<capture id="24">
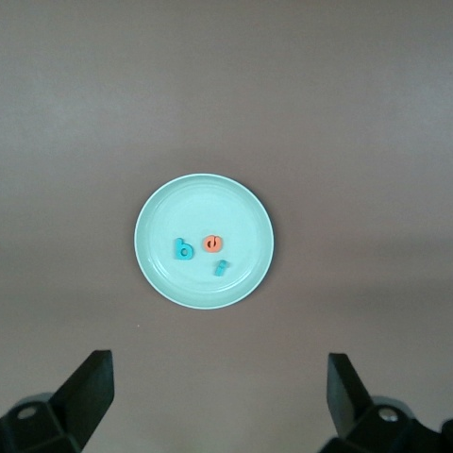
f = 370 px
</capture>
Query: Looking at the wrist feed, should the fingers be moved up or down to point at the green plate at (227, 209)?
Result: Up.
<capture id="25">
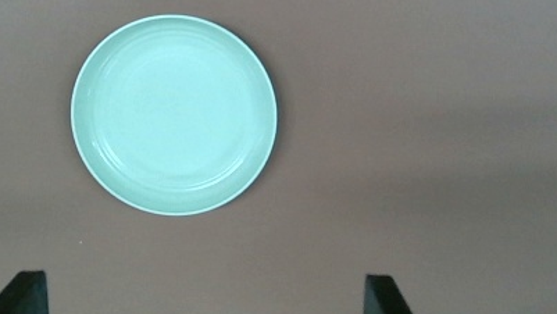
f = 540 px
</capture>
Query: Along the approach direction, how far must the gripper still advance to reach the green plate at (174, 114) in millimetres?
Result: Approx. 374 millimeters.
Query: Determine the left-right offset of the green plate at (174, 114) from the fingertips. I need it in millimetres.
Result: Left by 57 millimeters.
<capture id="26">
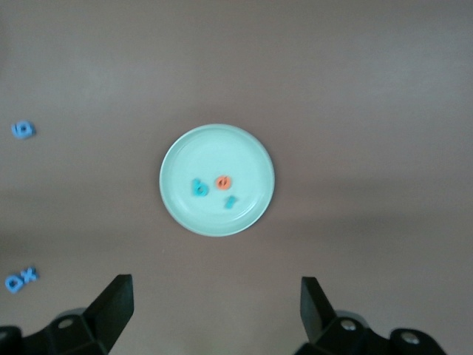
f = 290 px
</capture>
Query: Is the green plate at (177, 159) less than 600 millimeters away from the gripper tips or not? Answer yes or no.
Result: Yes.
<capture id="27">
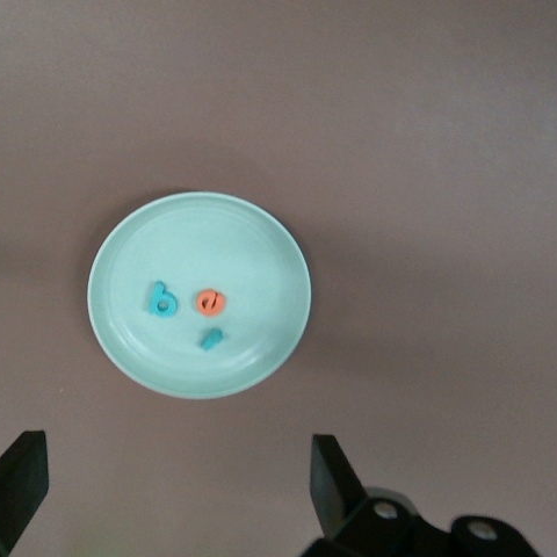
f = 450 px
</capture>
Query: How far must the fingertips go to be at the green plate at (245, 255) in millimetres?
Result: Approx. 257 millimeters.
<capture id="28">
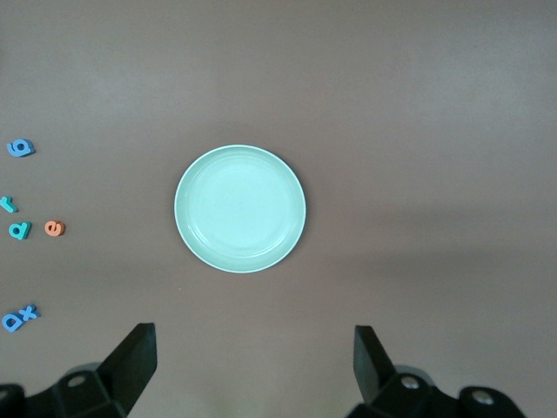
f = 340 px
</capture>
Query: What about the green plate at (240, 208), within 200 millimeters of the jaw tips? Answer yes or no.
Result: No.
